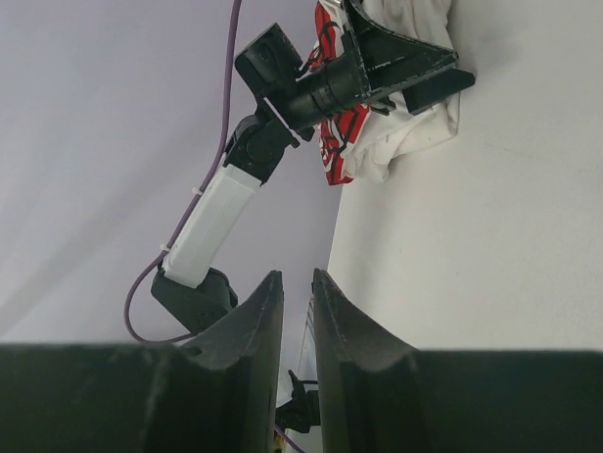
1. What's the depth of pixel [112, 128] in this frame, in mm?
739 millimeters
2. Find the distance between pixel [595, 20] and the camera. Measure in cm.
30.5 centimeters
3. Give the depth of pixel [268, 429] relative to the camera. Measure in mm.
79 millimeters
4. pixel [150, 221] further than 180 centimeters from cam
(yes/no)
No
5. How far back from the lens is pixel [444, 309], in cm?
44.8 centimeters
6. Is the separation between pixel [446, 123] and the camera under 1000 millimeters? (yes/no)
Yes
